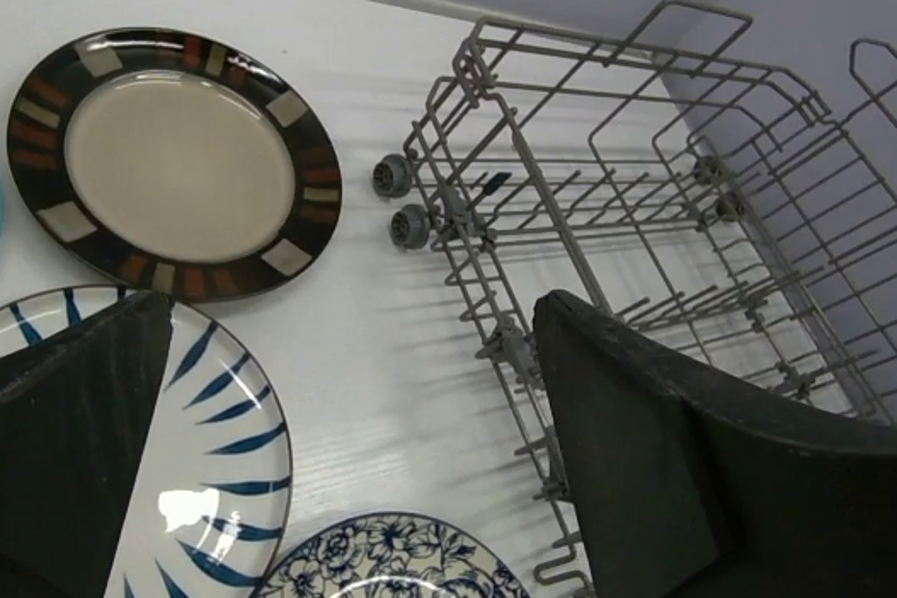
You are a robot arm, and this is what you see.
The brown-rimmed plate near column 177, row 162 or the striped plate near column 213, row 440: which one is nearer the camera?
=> The striped plate is in front.
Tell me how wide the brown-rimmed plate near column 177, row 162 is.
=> Around 22.0 cm across.
